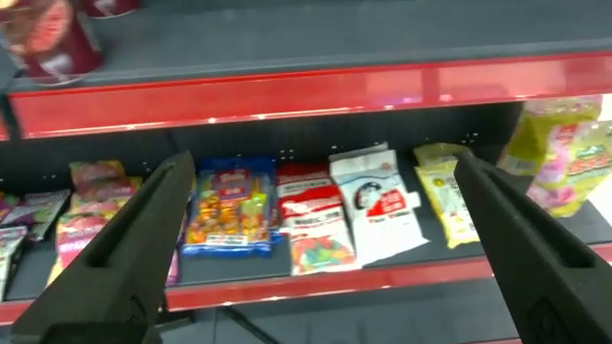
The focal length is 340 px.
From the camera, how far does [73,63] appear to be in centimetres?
28.6

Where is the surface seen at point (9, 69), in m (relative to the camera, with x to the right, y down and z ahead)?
(-0.276, -0.095, 0.312)

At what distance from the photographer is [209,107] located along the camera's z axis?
0.990ft

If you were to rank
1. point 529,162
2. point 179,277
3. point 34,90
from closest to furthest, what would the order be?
1. point 34,90
2. point 179,277
3. point 529,162

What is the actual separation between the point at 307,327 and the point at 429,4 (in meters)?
0.81

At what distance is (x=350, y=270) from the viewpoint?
60.1 cm

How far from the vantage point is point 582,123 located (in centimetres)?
59.4

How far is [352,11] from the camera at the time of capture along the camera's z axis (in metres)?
0.38

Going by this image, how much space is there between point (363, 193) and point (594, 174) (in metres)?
0.42

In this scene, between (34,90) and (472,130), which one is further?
(472,130)

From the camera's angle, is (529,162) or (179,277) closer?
(179,277)

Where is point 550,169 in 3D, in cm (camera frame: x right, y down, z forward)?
(43.8, -0.4, 61.0)

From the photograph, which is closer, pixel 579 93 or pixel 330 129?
pixel 579 93

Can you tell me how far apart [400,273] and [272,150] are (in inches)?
14.47

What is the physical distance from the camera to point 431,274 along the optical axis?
2.065ft

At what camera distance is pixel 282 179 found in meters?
0.74

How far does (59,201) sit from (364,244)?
2.125 ft

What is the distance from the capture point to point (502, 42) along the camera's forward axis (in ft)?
1.03

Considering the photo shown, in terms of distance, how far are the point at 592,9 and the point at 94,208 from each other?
2.692 feet

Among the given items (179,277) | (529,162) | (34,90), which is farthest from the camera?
(529,162)

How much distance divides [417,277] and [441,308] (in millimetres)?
390

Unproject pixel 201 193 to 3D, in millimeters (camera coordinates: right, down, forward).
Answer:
(-211, 44, 677)

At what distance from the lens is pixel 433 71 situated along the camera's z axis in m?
0.30
